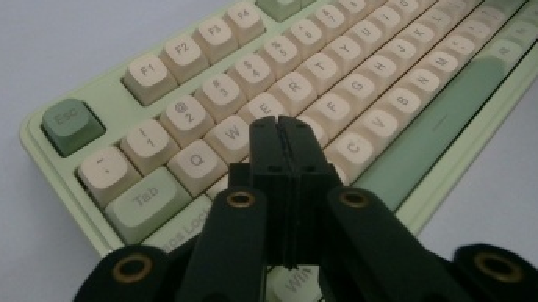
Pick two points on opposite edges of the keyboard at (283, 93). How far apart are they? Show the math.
Actual size ≈ 24.9 cm
Edges: (34, 112), (536, 74)
Size in pixels = √((536 − 34)² + (112 − 74)²) = 503 px
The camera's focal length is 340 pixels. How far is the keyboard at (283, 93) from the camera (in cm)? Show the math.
Distance = focal length × actual size ÷ size in pixels = 340 × 24.9 ÷ 503 = 16.8 cm
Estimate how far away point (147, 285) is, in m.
0.052
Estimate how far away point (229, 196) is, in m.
0.068
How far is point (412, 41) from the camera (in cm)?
17.8
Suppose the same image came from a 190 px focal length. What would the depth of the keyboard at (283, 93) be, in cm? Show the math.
Distance = focal length × actual size ÷ size in pixels = 190 × 24.9 ÷ 503 = 9.4 cm
